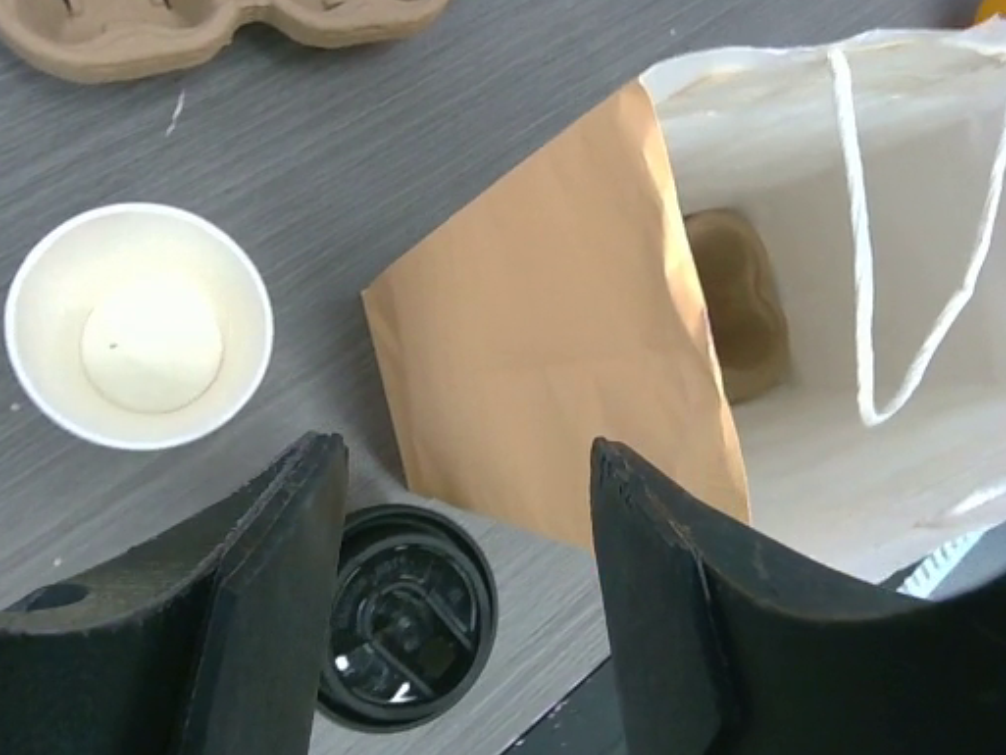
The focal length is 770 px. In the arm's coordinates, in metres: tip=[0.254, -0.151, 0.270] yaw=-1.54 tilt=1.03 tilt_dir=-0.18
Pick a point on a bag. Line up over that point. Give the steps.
Bag: at (918, 173)
Going straight down, the gripper lands at: (298, 449)
Offset right in the image ≈ 0.245 m
Offset up in the image ≈ 0.121 m
Image right, in the arm's axes = (cos(yaw), sin(yaw)) = (cos(-1.54), sin(-1.54)) = (0.031, -1.000)
Image up, in the arm's axes = (-sin(yaw), cos(yaw)) = (1.000, 0.031)
Move = offset right · image right + offset up · image up = 0.245 · (0.031, -1.000) + 0.121 · (1.000, 0.031) = (0.129, -0.241) m
New position = tip + move = (0.254, -0.151) + (0.129, -0.241) = (0.383, -0.392) m
Length of the move = √(0.129² + (-0.241)²) = 0.273 m
Lined up to begin with (within 0.02 m)? 0.273 ≥ 0.02, so no
